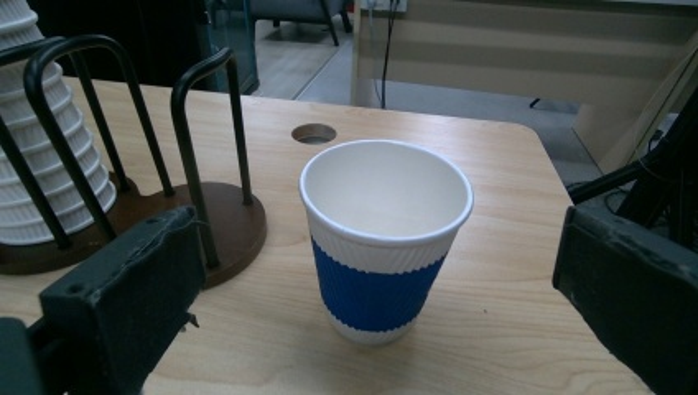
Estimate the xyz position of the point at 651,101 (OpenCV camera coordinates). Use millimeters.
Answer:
(1155, -365, 1353)

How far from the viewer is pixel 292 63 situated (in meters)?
2.694

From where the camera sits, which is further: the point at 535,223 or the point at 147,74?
the point at 147,74

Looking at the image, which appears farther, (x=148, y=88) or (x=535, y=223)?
(x=148, y=88)

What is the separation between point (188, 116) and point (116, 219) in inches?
7.95

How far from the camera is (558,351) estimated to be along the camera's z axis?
19.9cm

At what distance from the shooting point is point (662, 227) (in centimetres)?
120.0

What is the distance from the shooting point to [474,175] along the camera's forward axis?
34.1cm

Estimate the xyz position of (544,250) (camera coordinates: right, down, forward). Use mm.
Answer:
(144, 40, 262)

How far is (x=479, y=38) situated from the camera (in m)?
1.339

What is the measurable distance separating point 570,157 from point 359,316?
6.260 ft

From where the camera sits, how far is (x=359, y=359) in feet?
0.627

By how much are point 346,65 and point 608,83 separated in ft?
5.858

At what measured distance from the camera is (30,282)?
224 millimetres

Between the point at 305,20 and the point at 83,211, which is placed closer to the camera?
the point at 83,211

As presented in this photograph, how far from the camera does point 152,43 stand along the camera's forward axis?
126.5 centimetres

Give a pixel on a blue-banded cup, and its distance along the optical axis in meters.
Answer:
(384, 239), 0.135 meters
